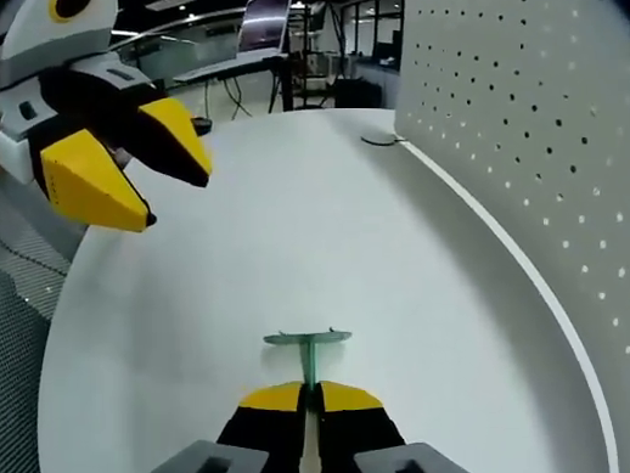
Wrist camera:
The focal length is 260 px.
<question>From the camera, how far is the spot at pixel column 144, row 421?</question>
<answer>8.8 centimetres</answer>
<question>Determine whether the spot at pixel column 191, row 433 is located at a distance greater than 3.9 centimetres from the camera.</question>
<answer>Yes</answer>
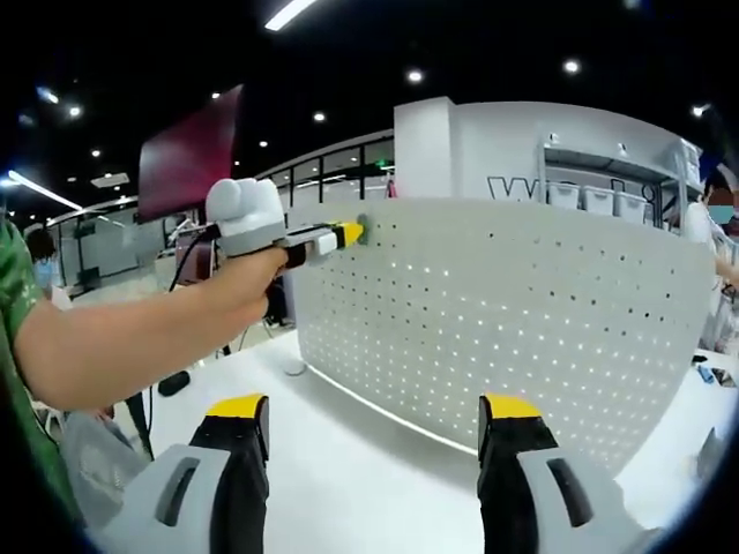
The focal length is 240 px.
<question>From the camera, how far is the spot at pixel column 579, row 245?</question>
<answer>17.7 centimetres</answer>
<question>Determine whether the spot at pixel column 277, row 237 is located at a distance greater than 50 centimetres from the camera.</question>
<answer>No</answer>
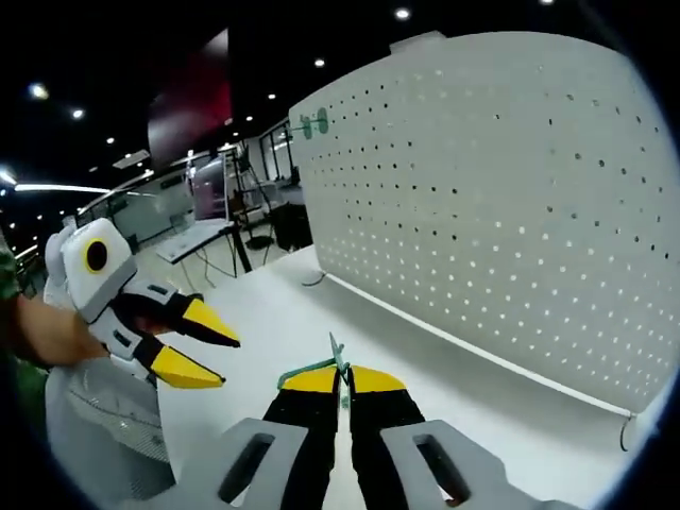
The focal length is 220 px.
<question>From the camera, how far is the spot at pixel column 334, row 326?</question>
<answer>35.7 centimetres</answer>
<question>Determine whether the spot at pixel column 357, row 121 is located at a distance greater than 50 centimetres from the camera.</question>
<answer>No</answer>
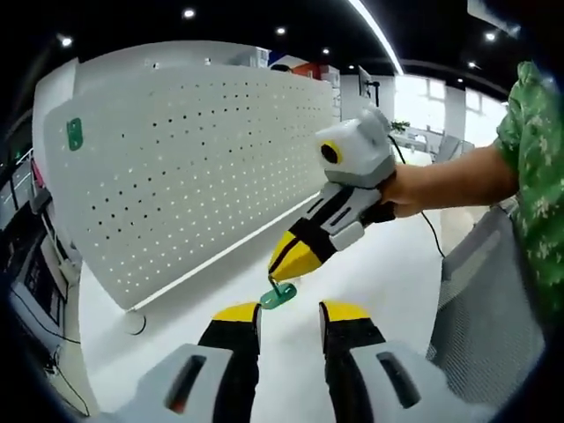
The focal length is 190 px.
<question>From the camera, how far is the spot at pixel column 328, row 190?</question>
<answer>21.3 centimetres</answer>
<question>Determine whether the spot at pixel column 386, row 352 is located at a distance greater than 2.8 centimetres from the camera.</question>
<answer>Yes</answer>
